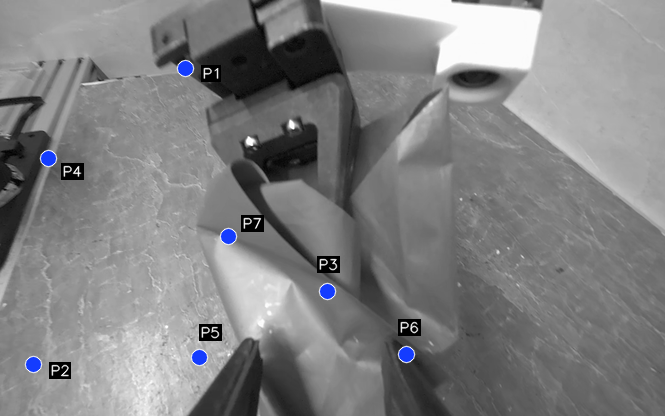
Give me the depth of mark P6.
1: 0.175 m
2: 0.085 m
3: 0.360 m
2
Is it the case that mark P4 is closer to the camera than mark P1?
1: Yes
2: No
2
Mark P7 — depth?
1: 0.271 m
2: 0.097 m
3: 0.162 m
2
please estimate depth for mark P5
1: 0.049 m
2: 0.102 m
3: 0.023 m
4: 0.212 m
4
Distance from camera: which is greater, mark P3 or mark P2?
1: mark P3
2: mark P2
2
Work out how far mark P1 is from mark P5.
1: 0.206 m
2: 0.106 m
1
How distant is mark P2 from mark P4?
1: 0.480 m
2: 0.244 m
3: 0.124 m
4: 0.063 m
2
